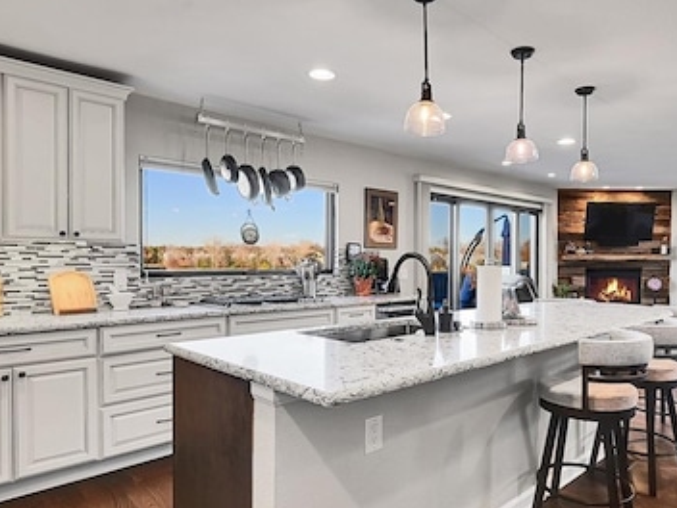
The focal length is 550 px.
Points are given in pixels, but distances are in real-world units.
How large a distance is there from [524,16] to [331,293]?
319 cm

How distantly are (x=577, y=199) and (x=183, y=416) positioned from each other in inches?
305

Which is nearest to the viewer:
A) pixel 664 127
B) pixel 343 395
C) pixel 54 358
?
pixel 343 395

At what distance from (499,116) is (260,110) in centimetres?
183

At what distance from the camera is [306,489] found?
1.68 meters

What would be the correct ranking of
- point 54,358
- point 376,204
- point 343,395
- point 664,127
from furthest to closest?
point 376,204
point 664,127
point 54,358
point 343,395

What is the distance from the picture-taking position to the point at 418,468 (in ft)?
6.69

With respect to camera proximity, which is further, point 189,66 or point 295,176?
point 295,176

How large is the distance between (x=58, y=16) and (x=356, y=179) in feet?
9.98

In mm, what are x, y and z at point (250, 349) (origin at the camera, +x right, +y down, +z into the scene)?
(-310, 351, 2033)

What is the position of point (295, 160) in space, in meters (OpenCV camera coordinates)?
(-0.35, -0.80, 4.84)

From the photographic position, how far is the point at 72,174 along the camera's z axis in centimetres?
338

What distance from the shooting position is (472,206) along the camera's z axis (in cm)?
692

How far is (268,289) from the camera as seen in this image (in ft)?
15.4

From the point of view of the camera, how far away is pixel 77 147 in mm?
3395

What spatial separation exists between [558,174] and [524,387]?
5018mm

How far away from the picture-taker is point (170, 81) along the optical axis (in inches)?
143

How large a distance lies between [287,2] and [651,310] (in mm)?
2943

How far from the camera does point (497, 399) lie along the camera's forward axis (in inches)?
95.3

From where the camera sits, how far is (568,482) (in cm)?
290

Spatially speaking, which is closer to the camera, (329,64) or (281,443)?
(281,443)

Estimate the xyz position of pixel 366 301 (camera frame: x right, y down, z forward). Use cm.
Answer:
(26, 41, 468)
